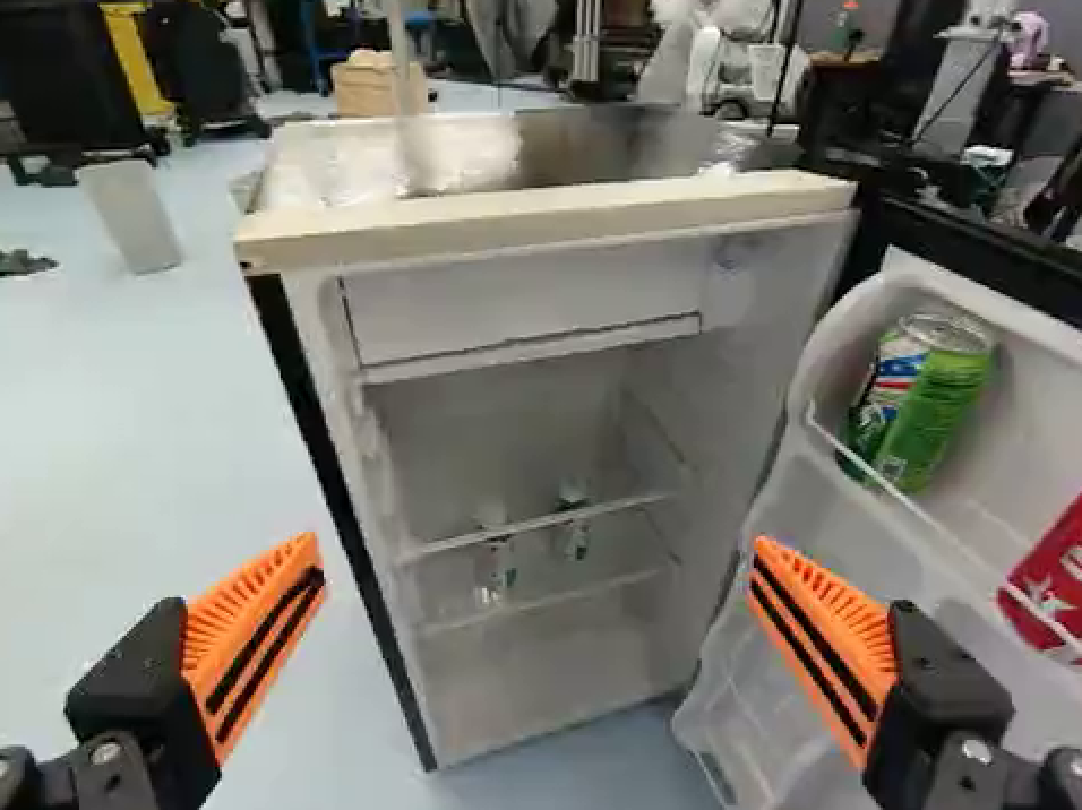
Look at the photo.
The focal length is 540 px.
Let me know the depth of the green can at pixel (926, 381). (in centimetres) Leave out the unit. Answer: 33.2
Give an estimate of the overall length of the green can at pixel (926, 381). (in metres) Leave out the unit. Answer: 0.108
